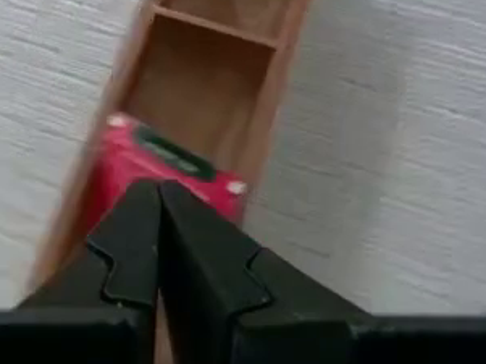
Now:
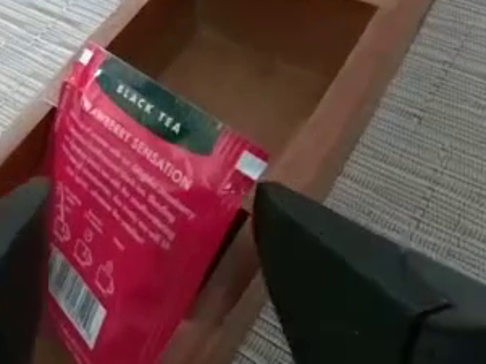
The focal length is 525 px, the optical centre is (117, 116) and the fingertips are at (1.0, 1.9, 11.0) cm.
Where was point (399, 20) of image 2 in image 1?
[287, 55]
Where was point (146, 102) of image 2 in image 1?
[168, 154]
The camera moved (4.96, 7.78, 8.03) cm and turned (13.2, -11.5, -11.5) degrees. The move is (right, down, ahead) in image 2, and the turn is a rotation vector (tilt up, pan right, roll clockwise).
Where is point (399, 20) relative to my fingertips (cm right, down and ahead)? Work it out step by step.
Match in image 1: (287, 55)
Lens distortion: small
Corrected for the turn = (287, 55) rotated by (-13.2, 11.5, 11.5) degrees = (412, 226)
Parallax in y = 226 - 20 = 206 px
Pixels from centre = 226 - 116 = 110 px
Depth = (focal length · move down - pixels from centre · move ahead) / parallax = (525 · 7.78 - 110 · 8.03) / 206 = (4084.5 - 883.3) / 206 = 3201.2 / 206 = 15.5 cm
Right of the camera = (x - centre x) · depth / focal length = (399 - 117) · 15.5 / 525 = 8.3 cm
Down from the camera = (y - centre y) · depth / focal length = (20 - 116) · 15.5 / 525 = -2.8 cm
Offset = (right, down, depth) - fingertips = (8.3, -2.8, 15.5) - (1.0, 1.9, 11.0) = (7.3, -4.7, 4.5) cm
Between the fingers? no
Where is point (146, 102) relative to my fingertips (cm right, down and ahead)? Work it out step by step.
Match in image 1: (168, 154)
Lens distortion: small
Corrected for the turn = (168, 154) rotated by (-13.2, 11.5, 11.5) degrees = (260, 305)
Parallax in y = 305 - 102 = 203 px
Pixels from centre = 305 - 116 = 189 px
Depth = (focal length · move down - pixels from centre · move ahead) / parallax = (525 · 7.78 - 189 · 8.03) / 203 = (4084.5 - 1517.67) / 203 = 2566.83 / 203 = 12.6 cm
Right of the camera = (x - centre x) · depth / focal length = (146 - 117) · 12.6 / 525 = 0.7 cm
Down from the camera = (y - centre y) · depth / focal length = (102 - 116) · 12.6 / 525 = -0.3 cm
Offset = (right, down, depth) - fingertips = (0.7, -0.3, 12.6) - (1.0, 1.9, 11.0) = (-0.3, -2.2, 1.6) cm
Between the fingers? no
